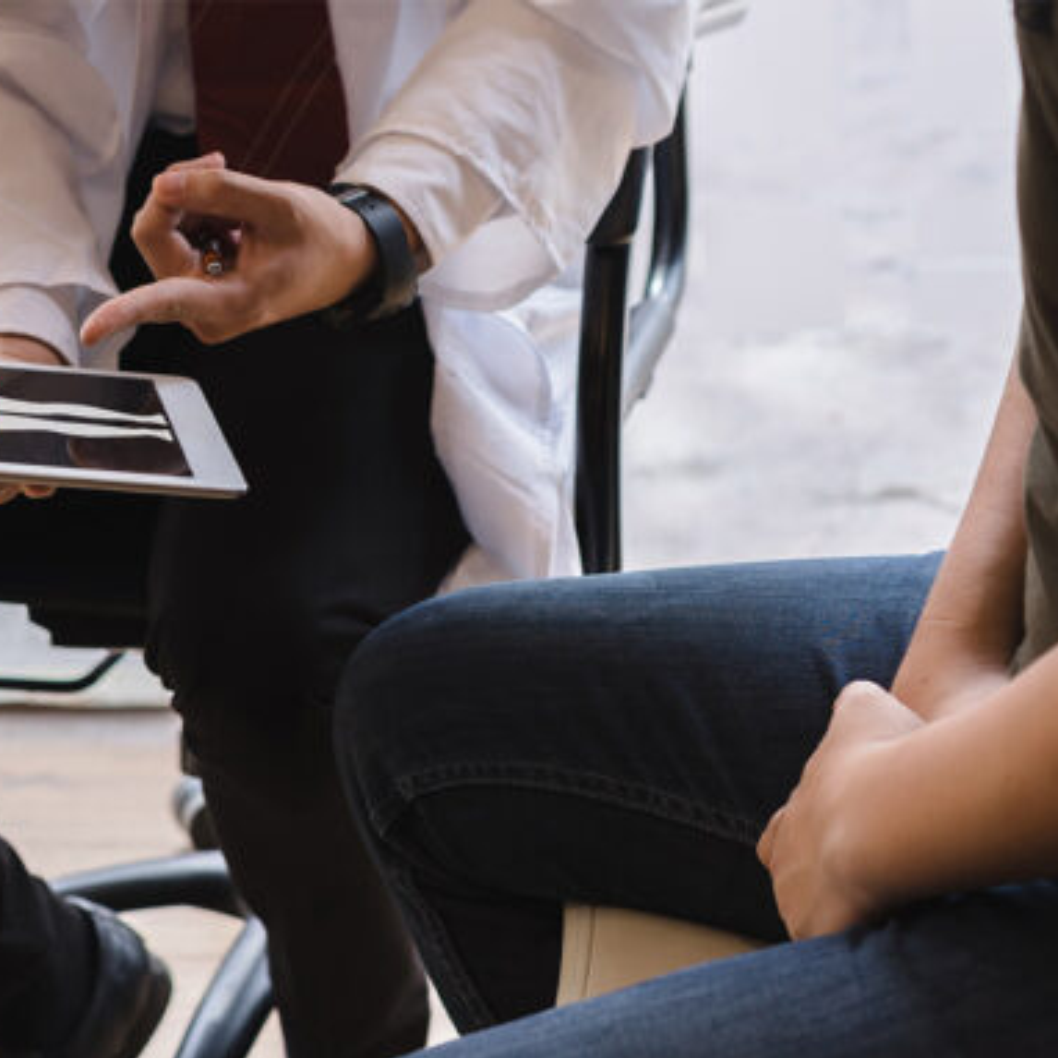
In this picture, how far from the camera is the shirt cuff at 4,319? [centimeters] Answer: 130.9 cm
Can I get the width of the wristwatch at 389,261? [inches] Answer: 1.8 in
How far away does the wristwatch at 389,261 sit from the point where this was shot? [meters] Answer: 1.280 m
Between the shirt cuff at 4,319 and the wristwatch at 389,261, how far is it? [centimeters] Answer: 17.2 cm
